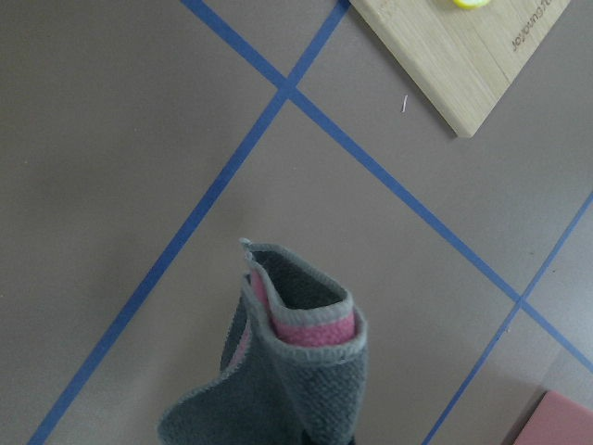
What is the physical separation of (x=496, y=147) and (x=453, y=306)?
0.568 feet

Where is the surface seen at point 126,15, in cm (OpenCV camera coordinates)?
(-10.7, -13.2, 27.1)

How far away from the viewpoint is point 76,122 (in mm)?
275

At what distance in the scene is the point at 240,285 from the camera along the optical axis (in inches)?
13.96

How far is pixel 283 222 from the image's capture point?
35.6cm

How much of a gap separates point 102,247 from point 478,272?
37.8 centimetres

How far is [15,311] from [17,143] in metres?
0.113

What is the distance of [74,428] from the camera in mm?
327

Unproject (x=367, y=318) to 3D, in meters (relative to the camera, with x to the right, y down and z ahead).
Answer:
(0.069, 0.092, 0.423)

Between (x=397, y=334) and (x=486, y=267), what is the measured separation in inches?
5.06

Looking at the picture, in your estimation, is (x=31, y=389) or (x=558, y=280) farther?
(x=558, y=280)

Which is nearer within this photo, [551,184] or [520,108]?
[520,108]

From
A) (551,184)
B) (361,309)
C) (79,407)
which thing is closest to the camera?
(79,407)

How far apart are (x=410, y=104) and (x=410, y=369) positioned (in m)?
0.278

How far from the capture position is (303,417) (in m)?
0.137

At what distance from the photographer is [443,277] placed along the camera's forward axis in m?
0.452

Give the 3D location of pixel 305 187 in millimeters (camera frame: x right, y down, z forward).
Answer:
(7, -31, 356)

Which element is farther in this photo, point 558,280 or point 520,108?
point 558,280

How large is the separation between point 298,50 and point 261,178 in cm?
10.0

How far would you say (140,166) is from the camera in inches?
11.73

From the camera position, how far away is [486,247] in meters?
0.468

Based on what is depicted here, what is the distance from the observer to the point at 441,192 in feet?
1.377

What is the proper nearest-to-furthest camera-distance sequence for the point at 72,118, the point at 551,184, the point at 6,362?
the point at 72,118
the point at 6,362
the point at 551,184
